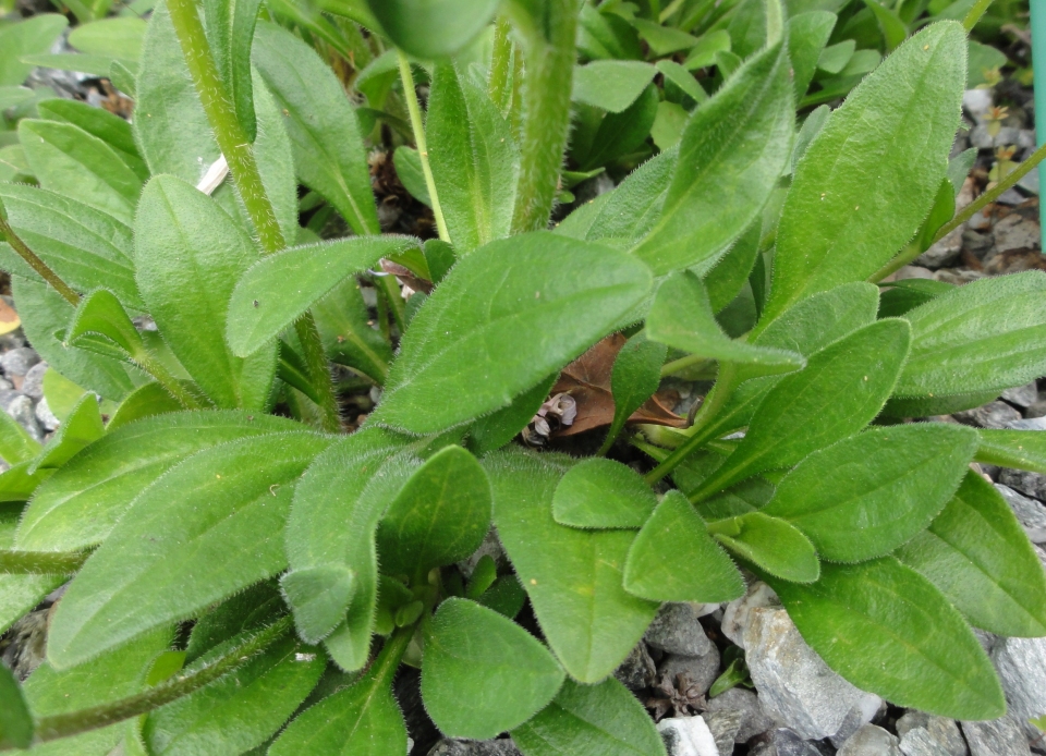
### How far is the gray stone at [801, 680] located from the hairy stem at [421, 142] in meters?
About 0.168 metres.

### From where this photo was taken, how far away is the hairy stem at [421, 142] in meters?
About 0.282 metres.

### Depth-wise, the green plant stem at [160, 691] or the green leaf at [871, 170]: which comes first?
The green plant stem.

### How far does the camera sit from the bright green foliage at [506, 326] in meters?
About 0.179 metres.

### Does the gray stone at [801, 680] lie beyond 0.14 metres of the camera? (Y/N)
Y.

